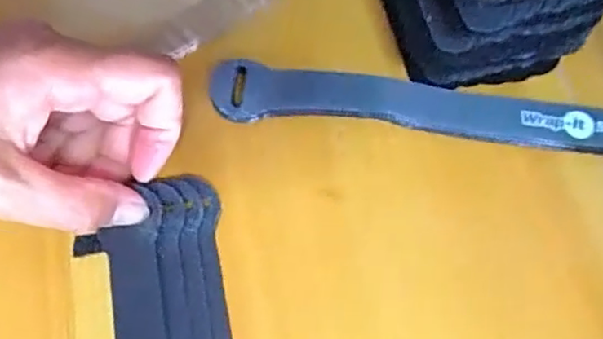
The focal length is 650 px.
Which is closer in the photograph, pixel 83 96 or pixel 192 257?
pixel 83 96

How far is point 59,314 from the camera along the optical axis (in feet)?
0.809

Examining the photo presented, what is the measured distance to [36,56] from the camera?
0.215 meters

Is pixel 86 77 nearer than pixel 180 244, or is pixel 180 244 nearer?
pixel 86 77

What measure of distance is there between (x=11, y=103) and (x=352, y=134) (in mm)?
133

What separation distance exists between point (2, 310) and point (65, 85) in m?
0.091

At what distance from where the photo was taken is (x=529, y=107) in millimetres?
276

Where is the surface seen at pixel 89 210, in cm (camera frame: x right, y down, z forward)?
(-7.5, 1.5, 23.2)

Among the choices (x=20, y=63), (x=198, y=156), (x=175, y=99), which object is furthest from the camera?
(x=198, y=156)

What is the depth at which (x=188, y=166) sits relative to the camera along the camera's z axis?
271 mm

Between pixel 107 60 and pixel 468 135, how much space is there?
0.150 meters

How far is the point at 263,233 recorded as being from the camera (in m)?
0.261

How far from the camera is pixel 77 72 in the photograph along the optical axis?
221 mm

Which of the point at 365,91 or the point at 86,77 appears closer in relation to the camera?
the point at 86,77

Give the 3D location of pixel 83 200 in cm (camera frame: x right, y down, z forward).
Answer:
(-7.7, 1.1, 23.1)

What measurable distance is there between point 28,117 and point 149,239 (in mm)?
63

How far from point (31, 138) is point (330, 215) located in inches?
4.53

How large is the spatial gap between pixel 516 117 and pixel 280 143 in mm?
102

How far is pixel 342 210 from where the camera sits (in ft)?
0.867

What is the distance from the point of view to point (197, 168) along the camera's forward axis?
0.892 ft

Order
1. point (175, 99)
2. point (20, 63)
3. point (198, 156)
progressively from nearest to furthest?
1. point (20, 63)
2. point (175, 99)
3. point (198, 156)

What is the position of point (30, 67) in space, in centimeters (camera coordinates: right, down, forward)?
(-8.8, -3.3, 21.4)

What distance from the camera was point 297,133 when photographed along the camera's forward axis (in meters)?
0.281
